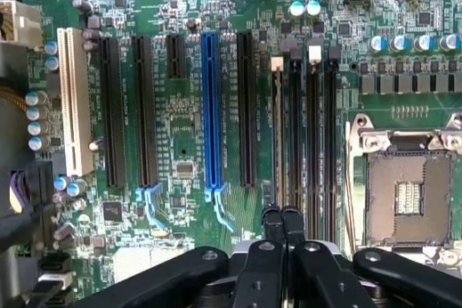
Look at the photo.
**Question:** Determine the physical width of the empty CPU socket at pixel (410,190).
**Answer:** about 0.048m

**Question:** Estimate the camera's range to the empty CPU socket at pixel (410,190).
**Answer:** about 0.209m

